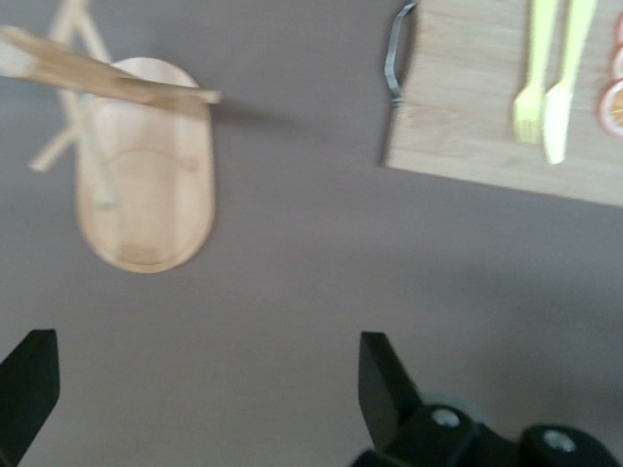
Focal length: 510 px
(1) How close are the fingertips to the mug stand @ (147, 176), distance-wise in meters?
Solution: 0.369 m.
